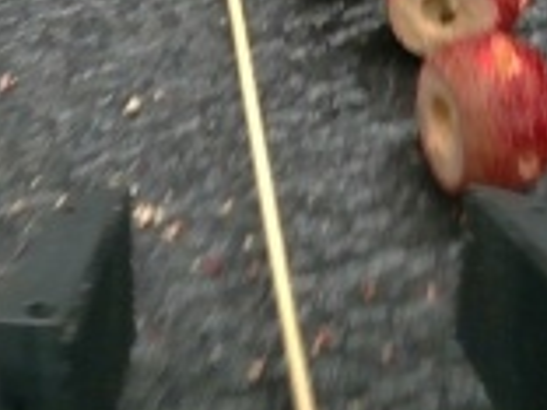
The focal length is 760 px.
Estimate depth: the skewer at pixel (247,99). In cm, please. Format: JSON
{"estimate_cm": 16.9}
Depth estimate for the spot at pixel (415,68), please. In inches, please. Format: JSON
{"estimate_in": 7.0}
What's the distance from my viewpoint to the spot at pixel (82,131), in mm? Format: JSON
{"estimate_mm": 160}
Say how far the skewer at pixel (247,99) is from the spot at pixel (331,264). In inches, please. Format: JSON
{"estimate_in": 1.7}
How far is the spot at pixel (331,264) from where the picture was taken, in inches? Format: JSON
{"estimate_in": 5.8}
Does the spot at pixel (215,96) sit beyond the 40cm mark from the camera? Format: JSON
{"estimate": false}
